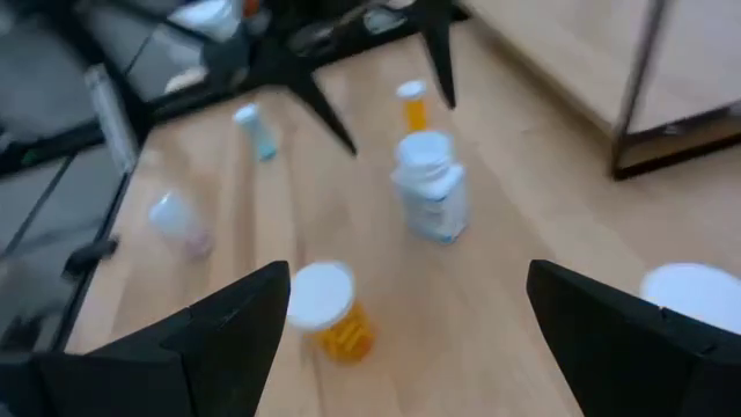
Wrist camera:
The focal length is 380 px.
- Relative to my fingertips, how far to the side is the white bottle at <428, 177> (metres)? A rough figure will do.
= right: 0.03
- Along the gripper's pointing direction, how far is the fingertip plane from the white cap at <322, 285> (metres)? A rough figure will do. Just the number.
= 0.10
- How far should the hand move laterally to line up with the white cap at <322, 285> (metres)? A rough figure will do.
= left: 0.04
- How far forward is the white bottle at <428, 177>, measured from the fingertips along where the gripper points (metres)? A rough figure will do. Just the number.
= 0.16
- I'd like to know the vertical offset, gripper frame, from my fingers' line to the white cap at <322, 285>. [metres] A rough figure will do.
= down: 0.07
